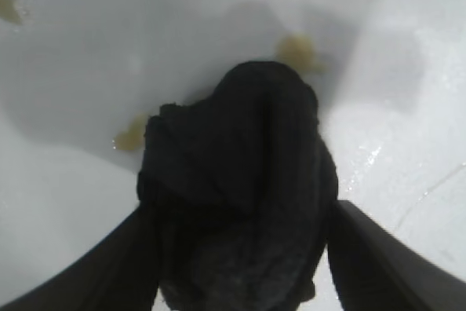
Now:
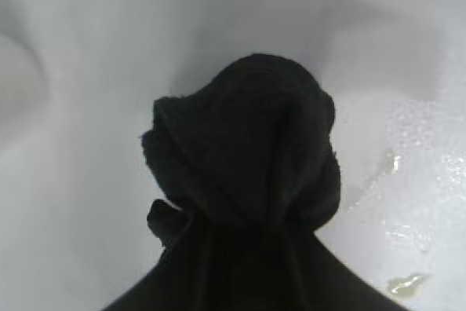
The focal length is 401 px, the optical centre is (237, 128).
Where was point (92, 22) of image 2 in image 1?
out of view
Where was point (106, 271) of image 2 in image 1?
out of view
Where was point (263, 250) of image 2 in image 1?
moved
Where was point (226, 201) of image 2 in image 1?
moved
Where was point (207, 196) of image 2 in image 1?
moved
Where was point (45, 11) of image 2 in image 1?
out of view
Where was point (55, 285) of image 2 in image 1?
out of view
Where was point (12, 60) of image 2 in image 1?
out of view
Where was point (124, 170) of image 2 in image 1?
out of view
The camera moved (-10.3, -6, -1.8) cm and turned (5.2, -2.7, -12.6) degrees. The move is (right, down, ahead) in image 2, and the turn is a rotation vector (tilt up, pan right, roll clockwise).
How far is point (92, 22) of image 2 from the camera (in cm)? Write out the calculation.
In image 1: out of view, so can't triangulate
Depth ~ 16.6 cm
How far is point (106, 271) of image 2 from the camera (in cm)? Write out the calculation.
In image 1: out of view, so can't triangulate
Depth ~ 20.9 cm
